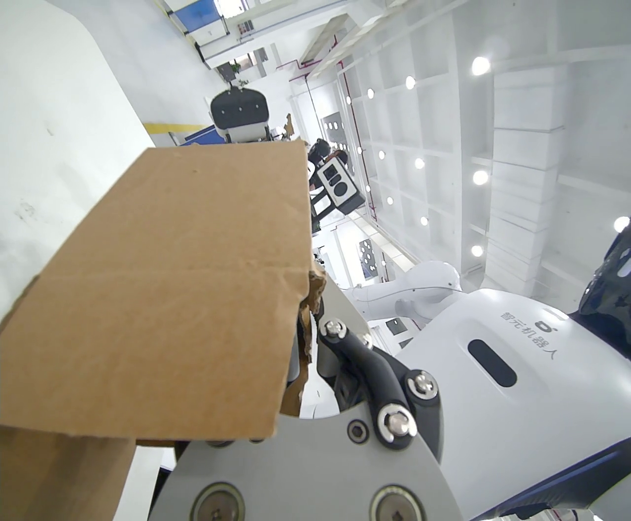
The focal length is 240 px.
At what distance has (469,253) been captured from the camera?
230.51 inches

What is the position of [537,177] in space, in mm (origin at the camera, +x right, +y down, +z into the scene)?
(4444, -1727, 4246)

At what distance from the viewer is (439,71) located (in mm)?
4633

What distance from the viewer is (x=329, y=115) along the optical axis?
698.3 centimetres

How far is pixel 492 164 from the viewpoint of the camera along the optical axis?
16.256 ft

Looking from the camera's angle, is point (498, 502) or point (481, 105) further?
point (481, 105)

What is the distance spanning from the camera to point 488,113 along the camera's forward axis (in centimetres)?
470.1

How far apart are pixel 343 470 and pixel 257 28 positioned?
287.91 inches

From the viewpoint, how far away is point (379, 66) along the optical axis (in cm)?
582.4

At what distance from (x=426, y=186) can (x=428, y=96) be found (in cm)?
200.5

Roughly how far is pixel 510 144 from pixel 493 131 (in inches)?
19.69

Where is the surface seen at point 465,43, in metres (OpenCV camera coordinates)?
(2.972, -4.202, 4.045)

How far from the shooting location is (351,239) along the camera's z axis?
24.531ft

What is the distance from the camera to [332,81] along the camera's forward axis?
670.8 centimetres

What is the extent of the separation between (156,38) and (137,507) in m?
4.708

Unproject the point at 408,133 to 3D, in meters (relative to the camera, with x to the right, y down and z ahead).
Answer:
(2.588, -3.407, 5.900)

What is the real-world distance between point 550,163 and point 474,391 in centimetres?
620.9

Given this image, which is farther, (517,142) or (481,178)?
(481,178)

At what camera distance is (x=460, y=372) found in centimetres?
30.5

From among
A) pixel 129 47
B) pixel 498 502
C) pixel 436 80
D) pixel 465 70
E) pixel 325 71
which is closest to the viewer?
pixel 498 502

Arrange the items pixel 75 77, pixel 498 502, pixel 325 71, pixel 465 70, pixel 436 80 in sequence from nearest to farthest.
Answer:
pixel 498 502
pixel 75 77
pixel 465 70
pixel 436 80
pixel 325 71

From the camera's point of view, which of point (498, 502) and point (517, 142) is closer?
point (498, 502)

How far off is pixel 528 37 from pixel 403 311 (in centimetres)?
616.5
